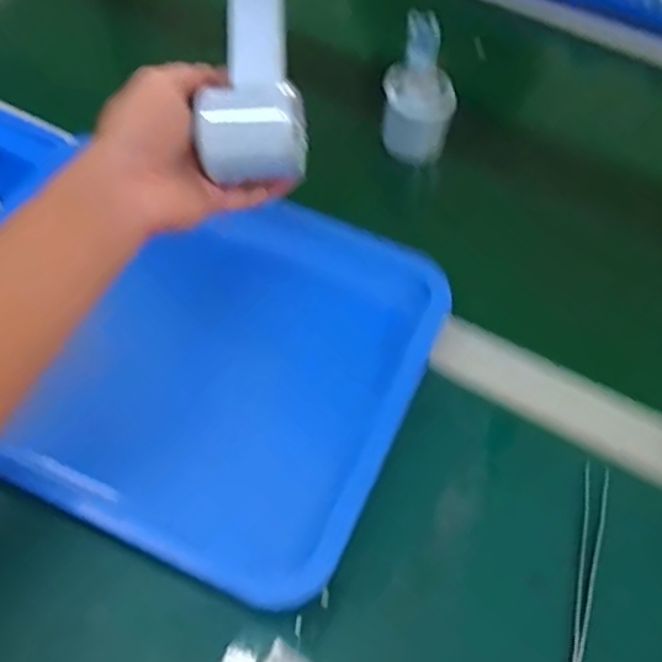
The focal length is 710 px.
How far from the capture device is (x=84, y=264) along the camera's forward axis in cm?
38.3

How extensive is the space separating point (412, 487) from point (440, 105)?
1.046 feet

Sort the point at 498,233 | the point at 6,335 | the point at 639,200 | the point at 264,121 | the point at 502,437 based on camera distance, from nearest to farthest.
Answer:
the point at 6,335 < the point at 264,121 < the point at 502,437 < the point at 639,200 < the point at 498,233

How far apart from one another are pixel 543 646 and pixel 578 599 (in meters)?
0.035

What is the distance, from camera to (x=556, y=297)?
880mm

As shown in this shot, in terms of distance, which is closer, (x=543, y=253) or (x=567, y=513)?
(x=567, y=513)

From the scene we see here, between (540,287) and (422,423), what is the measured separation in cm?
46.8

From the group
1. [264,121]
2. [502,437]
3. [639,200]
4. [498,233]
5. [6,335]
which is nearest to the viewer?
[6,335]

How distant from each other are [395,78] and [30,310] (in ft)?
1.205

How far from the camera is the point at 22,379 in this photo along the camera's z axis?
37.6 cm

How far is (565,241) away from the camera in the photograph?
0.883 meters

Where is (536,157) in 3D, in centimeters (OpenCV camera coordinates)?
(26.2, -22.1, 90.2)

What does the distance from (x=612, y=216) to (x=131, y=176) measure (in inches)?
25.64

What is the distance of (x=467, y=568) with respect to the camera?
1.442 feet

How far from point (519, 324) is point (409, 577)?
0.524 m

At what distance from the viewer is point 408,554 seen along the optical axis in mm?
445

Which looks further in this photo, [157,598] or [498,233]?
[498,233]

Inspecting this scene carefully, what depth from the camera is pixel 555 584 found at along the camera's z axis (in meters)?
0.432

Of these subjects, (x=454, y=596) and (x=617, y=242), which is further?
(x=617, y=242)

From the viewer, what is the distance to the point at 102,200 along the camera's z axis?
0.378 m

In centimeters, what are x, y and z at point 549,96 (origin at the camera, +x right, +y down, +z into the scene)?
(27.3, -29.3, 88.8)

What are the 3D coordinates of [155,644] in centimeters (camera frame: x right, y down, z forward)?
(-10.1, 18.1, 41.3)

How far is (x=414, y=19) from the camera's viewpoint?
0.676 m
